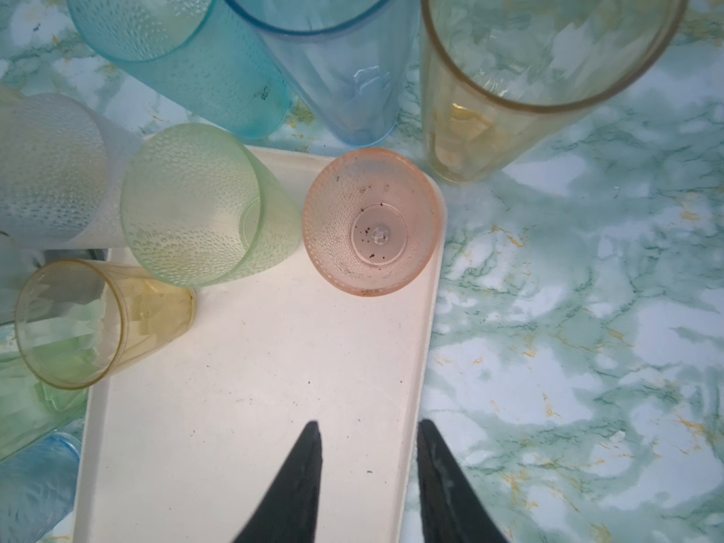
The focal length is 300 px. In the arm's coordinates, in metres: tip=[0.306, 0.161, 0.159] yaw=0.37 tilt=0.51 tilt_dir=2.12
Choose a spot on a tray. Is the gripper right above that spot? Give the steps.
Tray: pixel (290, 351)
Going straight down, the gripper lands at: (381, 338)
Gap right in the picture ≈ -0.073 m
Gap up in the picture ≈ -0.012 m
Picture right, in the arm's axes = (cos(yaw), sin(yaw)) = (cos(0.37), sin(0.37)) = (0.932, 0.362)
Picture up, in the arm's axes = (-sin(yaw), cos(yaw)) = (-0.362, 0.932)
Move = gap right * picture right + gap up * picture up = -0.073 * (0.932, 0.362) + (-0.012) * (-0.362, 0.932) = (-0.064, -0.038) m
Goal = tip + move = (0.306, 0.161) + (-0.064, -0.038) = (0.242, 0.123) m
Length of the move = sqrt((-0.064)^2 + (-0.038)^2) = 0.074 m
Lined up (within 0.02 m)? 0.074 >= 0.02, so no
